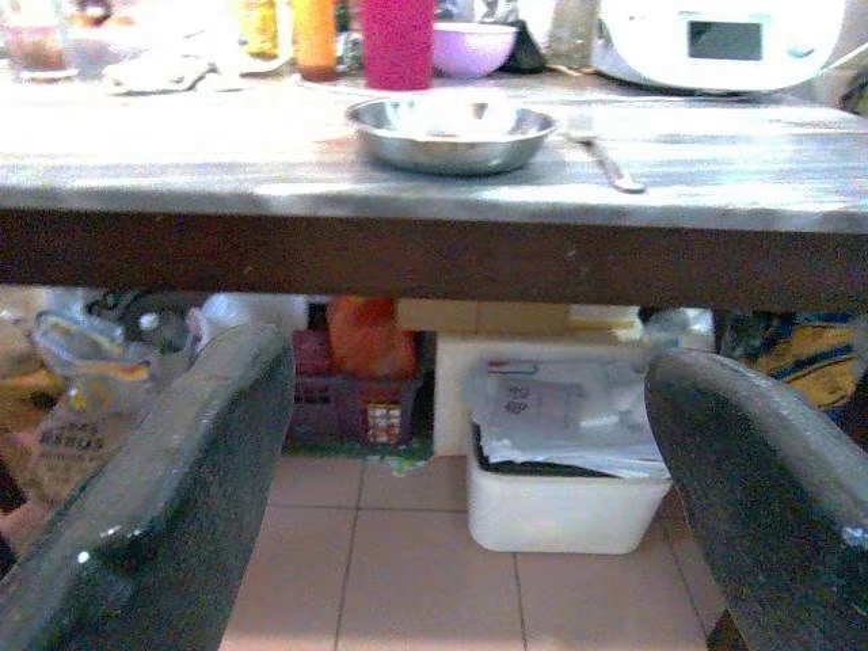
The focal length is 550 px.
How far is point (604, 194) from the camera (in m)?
0.37
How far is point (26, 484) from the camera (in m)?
0.98
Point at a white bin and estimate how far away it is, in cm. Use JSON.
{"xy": [517, 511], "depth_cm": 87.6}
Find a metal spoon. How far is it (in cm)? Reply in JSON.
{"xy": [579, 132], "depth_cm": 49.7}
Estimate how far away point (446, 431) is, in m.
1.07
